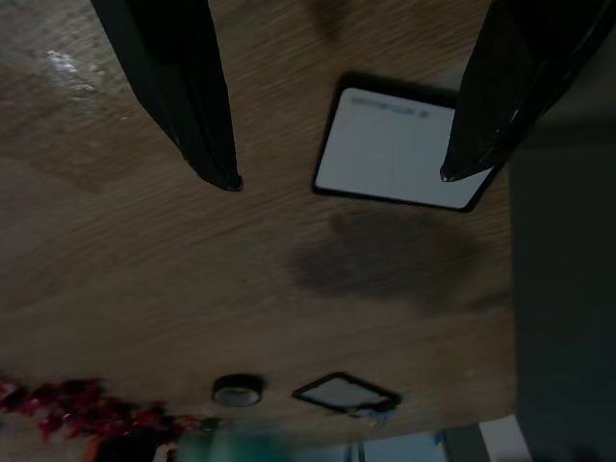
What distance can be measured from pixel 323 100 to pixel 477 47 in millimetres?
86

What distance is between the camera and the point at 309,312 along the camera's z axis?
0.290 metres

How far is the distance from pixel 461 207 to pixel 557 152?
5.2 cm

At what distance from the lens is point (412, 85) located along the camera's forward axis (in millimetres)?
157

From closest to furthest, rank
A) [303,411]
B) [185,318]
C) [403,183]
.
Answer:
[403,183], [185,318], [303,411]

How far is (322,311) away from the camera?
11.44 inches

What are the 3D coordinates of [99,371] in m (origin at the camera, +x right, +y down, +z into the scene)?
(-0.190, 0.123, 0.331)

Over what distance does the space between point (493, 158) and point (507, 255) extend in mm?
185

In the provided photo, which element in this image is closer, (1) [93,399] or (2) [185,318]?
(2) [185,318]

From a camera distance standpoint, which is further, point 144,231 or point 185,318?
point 185,318

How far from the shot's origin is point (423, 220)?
221 millimetres

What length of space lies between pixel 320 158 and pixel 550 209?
0.456 feet

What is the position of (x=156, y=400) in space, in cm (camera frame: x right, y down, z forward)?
(-16.2, 17.4, 38.6)

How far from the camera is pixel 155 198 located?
0.647 ft

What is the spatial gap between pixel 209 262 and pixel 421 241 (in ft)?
0.436

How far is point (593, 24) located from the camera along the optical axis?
6.1 cm

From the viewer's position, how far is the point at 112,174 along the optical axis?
184 millimetres

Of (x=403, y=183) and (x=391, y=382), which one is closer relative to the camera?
(x=403, y=183)

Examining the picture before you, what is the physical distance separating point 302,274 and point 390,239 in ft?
0.209

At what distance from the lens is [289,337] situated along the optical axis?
31.5 centimetres

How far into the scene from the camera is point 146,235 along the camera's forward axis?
21.7cm

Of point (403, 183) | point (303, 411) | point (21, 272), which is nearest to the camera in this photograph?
point (403, 183)

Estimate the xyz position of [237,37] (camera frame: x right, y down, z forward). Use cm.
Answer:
(-2.9, -7.4, 14.1)
